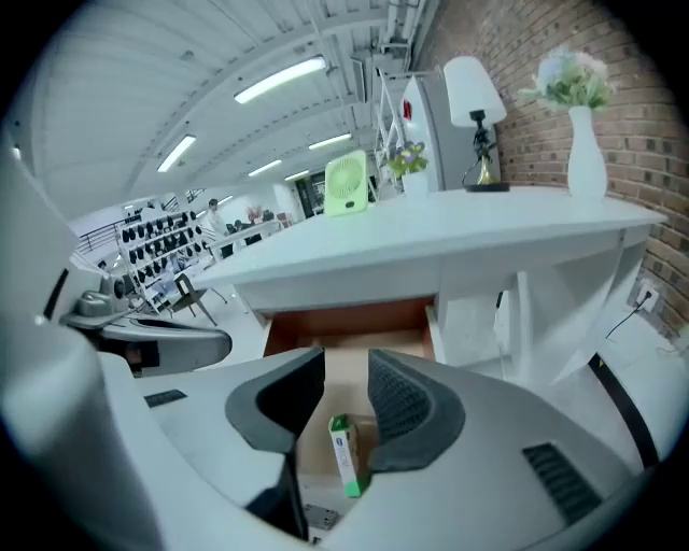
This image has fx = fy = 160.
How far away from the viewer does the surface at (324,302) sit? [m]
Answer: 0.248 m.
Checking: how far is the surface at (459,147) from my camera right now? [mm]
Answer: 789 mm.
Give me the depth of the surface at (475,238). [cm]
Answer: 10.9 cm.
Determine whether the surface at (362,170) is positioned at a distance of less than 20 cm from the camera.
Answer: No.
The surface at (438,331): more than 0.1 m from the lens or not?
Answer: Yes.
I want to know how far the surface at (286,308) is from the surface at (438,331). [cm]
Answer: 24.2 cm.
